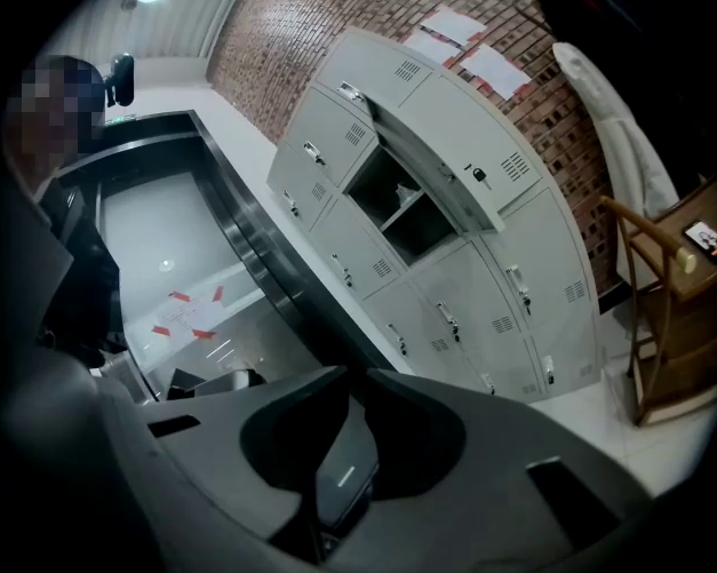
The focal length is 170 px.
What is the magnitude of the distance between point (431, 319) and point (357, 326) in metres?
0.35

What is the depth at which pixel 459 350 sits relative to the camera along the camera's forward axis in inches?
27.61

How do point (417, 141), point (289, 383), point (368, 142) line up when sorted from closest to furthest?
point (289, 383) → point (417, 141) → point (368, 142)

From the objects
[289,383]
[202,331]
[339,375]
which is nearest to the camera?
[289,383]

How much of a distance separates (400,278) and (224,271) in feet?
2.92

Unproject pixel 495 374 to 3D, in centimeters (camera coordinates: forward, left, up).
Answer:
(64.3, -65.2, -42.2)

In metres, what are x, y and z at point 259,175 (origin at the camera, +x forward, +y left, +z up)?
(0.923, 0.655, 0.728)

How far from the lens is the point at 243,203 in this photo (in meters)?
0.77

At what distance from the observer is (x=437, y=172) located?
0.35 m

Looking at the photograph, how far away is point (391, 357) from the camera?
0.90 metres

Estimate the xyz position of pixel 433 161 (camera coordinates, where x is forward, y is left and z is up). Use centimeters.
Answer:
(31.9, -17.0, 28.1)

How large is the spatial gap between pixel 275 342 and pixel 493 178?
3.519 ft

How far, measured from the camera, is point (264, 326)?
79.4 cm

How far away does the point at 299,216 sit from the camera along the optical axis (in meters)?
0.85

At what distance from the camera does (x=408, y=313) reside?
0.76 meters

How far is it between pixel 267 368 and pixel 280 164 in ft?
3.39

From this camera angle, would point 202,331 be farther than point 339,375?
Yes

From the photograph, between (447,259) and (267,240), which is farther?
(267,240)

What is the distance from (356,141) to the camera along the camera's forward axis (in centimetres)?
52.2

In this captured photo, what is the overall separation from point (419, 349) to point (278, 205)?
3.671ft

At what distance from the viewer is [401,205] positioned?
2.138ft

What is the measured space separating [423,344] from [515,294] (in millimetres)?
472

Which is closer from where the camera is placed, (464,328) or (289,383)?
(289,383)
